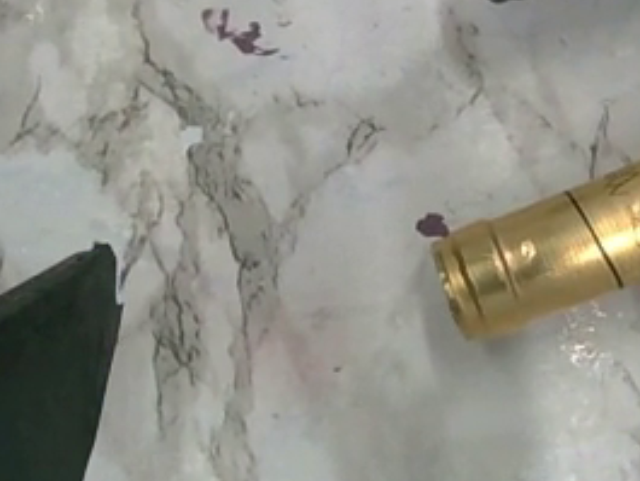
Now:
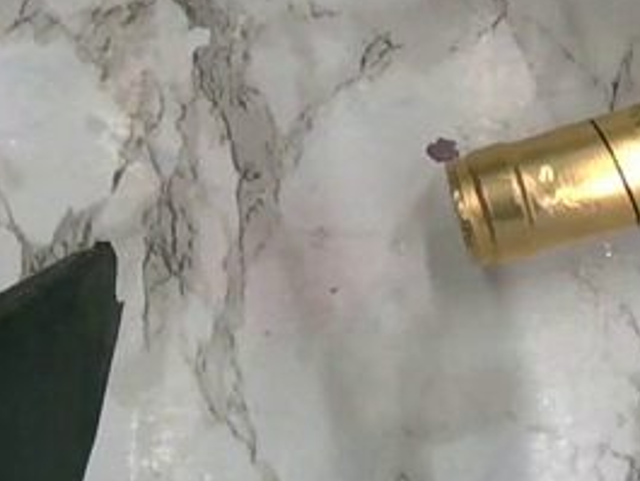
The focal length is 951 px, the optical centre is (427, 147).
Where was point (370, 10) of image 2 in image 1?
[353, 96]
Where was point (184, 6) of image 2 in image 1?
[176, 106]
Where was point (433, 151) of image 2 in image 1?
[423, 226]
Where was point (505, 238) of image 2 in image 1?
[493, 311]
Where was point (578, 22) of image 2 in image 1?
[553, 91]
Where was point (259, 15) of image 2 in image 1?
[247, 110]
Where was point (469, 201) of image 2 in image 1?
[454, 280]
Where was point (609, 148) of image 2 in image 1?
[586, 219]
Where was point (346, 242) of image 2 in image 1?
[346, 322]
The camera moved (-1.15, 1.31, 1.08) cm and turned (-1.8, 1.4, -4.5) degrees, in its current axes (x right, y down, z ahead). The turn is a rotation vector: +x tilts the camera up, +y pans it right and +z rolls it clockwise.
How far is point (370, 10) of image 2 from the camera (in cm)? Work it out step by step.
Same point in image 1: (353, 96)
Lens distortion: small
With the camera's turn undone = (353, 96) rotated by (1.8, -1.4, 4.5) degrees = (335, 59)
Disparity in y = 59 − 10 = 49 px
Pixels from centre = 59 − 147 = -88 px
Depth = (focal length × move down − pixels from centre × move ahead) ÷ disparity = (951 × 1.31 − (-88) × 1.08) ÷ 49 = (1245.81 − (-95.04)) ÷ 49 = 1340.85 ÷ 49 = 27.4 cm
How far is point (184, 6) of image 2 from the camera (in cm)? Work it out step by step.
Same point in image 1: (176, 106)
Lens distortion: small
With the camera's turn undone = (176, 106) rotated by (1.8, -1.4, 4.5) degrees = (156, 55)
Disparity in y = 55 − 6 = 49 px
Pixels from centre = 55 − 147 = -92 px
Depth = (focal length × move down − pixels from centre × move ahead) ÷ disparity = (951 × 1.31 − (-92) × 1.08) ÷ 49 = (1245.81 − (-99.36)) ÷ 49 = 1345.17 ÷ 49 = 27.5 cm
